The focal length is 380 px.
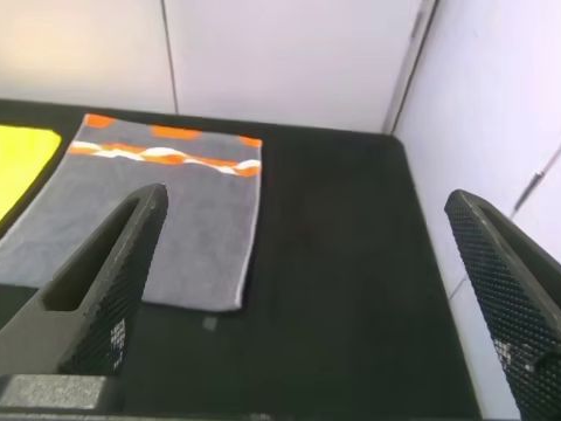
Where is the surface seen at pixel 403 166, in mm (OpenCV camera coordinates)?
(216, -77, 668)

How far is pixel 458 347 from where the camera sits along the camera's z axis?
434 millimetres

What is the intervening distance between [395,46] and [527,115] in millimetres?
329

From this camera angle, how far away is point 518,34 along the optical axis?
1.280ft

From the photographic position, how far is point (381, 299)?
47.0cm

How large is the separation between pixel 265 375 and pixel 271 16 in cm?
53.2

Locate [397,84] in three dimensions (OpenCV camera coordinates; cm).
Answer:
(20.9, -22.3, 67.9)

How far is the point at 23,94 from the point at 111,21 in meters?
0.25

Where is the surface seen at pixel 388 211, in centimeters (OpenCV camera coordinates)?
(16.6, 0.1, 58.4)

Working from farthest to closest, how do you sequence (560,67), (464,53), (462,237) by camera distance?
1. (464,53)
2. (560,67)
3. (462,237)

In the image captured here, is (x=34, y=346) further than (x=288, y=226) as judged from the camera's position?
No

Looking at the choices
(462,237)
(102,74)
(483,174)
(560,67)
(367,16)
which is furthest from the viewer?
(102,74)

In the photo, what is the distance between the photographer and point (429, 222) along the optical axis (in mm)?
565

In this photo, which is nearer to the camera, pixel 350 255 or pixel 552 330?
pixel 552 330

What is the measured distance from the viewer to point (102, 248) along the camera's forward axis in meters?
0.09

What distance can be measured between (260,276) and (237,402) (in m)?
0.15

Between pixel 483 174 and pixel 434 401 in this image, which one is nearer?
pixel 434 401

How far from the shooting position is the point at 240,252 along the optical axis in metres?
0.50

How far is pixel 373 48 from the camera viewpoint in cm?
64.1

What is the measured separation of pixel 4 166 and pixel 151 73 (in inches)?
11.31

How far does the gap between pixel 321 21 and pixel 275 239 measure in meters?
0.36

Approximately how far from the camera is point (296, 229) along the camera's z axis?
54.1 centimetres

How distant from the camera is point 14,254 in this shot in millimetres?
472
